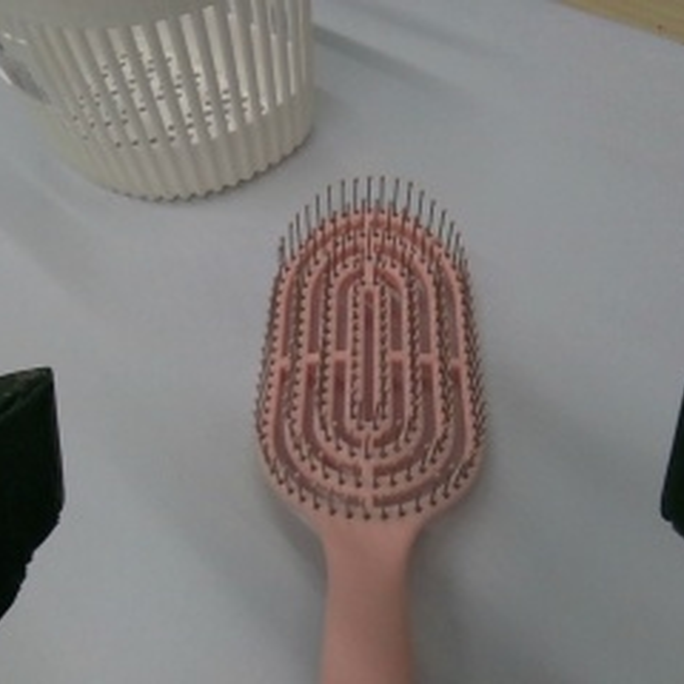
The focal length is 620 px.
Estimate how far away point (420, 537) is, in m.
0.181
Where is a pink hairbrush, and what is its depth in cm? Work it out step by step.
Location: (369, 389)
Edge pixels: (257, 430), (483, 430)
Size in pixels = 483 - 257 = 226 px
True size ≈ 7.0 cm
Distance from the camera = focal length * true size / size in pixels = 620 * 7.0 / 226 = 19.2 cm
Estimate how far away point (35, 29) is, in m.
0.201
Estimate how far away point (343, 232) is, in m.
0.230
